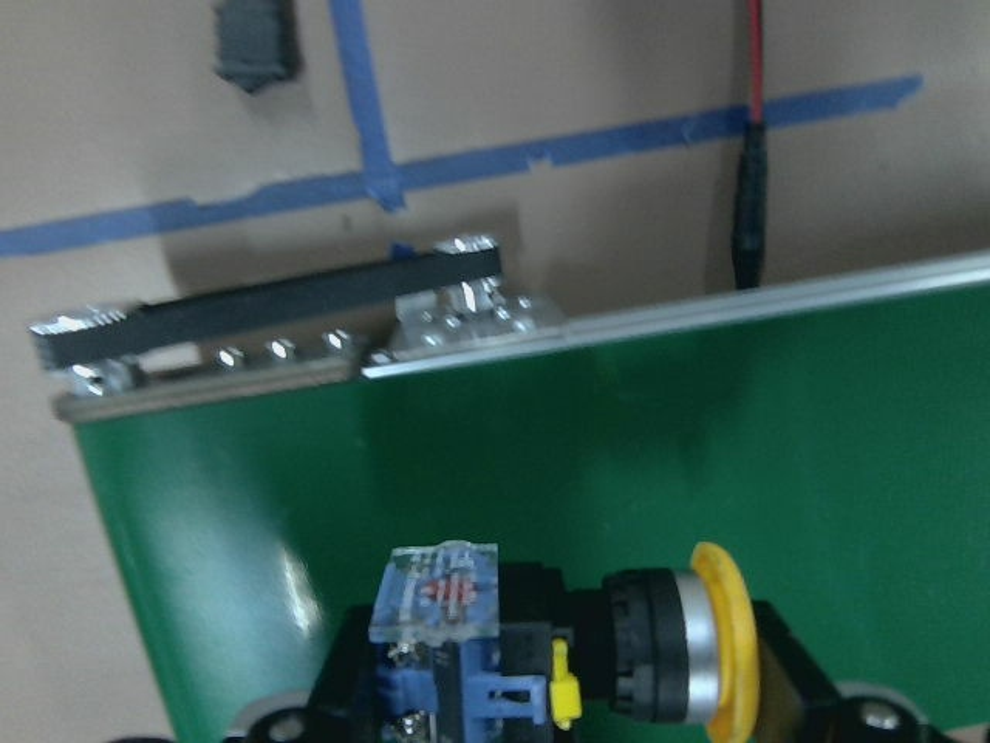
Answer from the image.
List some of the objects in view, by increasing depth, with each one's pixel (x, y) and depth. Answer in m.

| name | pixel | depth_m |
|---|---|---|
| black rubber drive belt | [200, 318] | 0.186 |
| blue tape | [382, 177] | 0.240 |
| blue tape | [792, 110] | 0.244 |
| black cable connector | [749, 219] | 0.246 |

